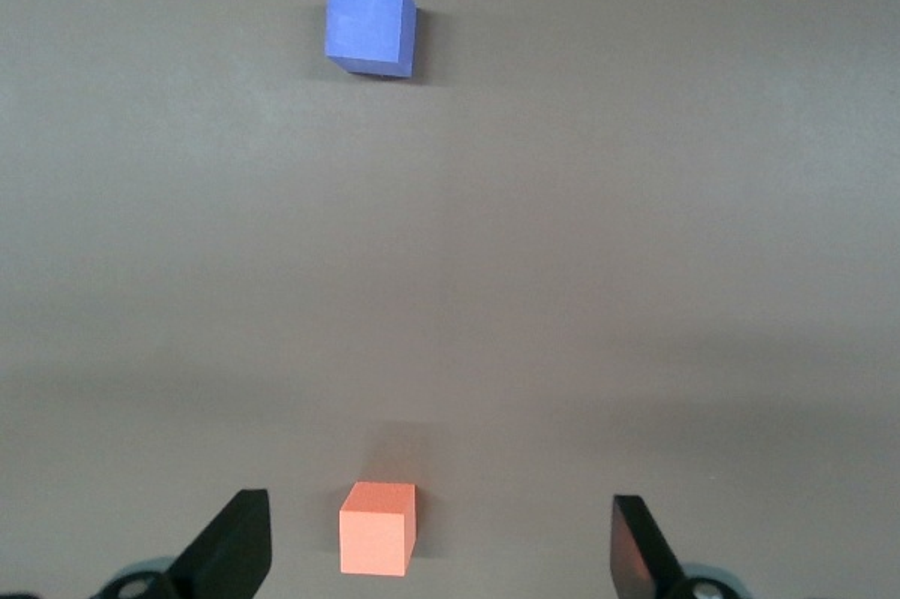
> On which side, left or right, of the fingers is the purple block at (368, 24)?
Left
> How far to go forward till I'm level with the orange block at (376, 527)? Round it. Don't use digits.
Thirty-five centimetres
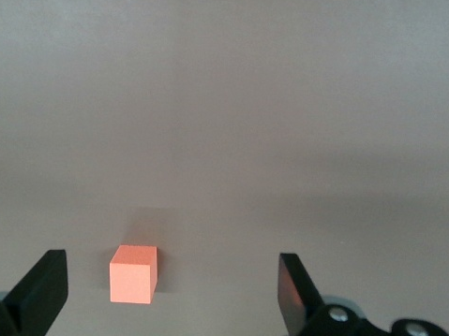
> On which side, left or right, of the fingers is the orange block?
Left
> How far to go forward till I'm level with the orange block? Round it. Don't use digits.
Thirty-five centimetres
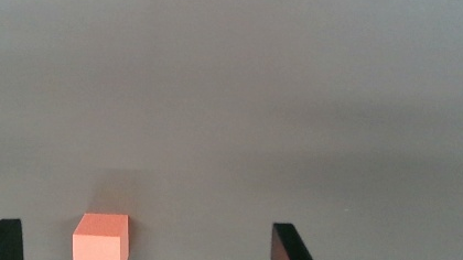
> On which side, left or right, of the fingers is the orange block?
Left
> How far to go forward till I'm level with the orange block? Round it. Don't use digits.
Thirty-five centimetres
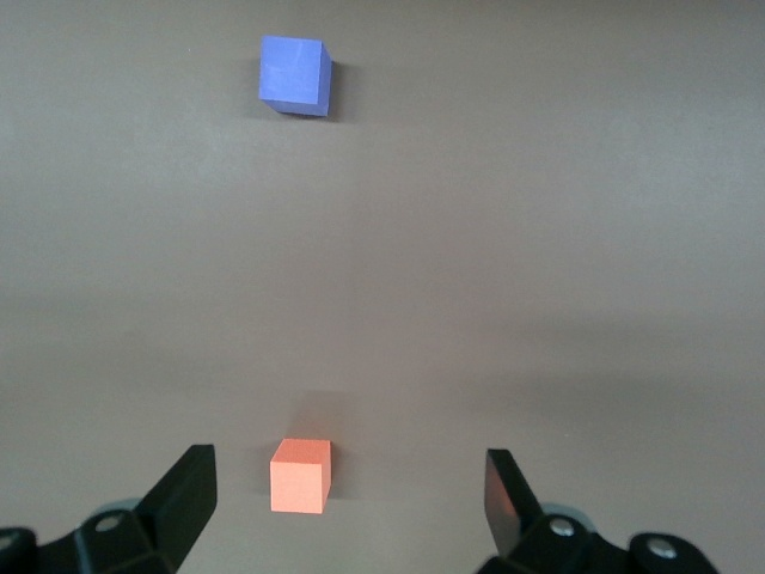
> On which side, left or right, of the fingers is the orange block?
Left
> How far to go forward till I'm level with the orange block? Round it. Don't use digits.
Thirty-five centimetres
